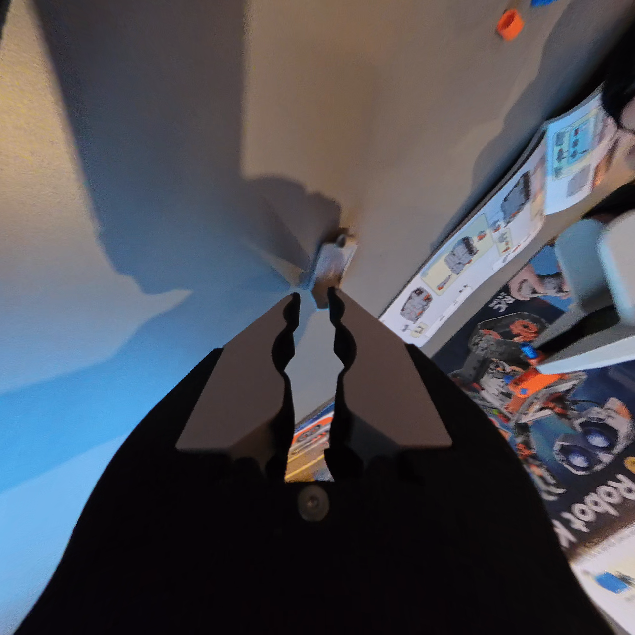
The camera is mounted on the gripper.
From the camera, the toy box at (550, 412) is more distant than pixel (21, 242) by 8 inches.
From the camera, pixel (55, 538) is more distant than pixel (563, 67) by 1 inch.
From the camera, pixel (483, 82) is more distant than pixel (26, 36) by 3 inches.
